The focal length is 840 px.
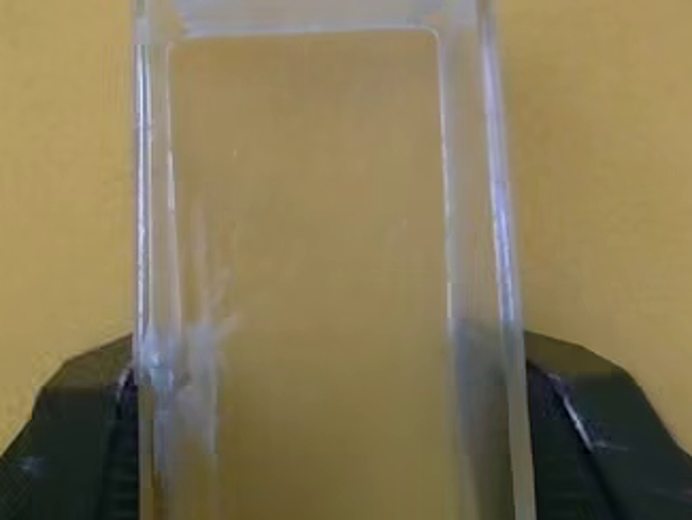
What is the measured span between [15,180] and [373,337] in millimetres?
52

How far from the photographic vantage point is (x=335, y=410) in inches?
3.90

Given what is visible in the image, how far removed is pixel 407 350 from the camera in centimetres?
10.1

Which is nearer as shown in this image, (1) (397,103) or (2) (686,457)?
(2) (686,457)

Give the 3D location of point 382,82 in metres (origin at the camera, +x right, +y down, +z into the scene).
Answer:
(0.004, -0.022, 0.105)

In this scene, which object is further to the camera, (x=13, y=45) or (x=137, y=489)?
(x=13, y=45)

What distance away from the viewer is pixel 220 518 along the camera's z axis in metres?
0.094

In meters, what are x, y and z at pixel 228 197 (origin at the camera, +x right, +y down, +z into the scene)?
(-0.014, -0.008, 0.101)

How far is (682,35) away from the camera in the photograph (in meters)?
0.117

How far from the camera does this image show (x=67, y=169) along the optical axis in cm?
10.9

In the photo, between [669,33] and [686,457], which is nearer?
[686,457]

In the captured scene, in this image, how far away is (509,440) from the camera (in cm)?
8.4

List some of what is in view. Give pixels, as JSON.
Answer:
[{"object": "clear cover", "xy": [318, 199]}]

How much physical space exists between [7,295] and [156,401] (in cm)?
3.0

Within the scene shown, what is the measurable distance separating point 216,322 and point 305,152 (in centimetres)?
2.4

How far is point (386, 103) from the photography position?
0.105 m

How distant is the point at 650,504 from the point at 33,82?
0.091m

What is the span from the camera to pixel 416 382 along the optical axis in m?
0.101
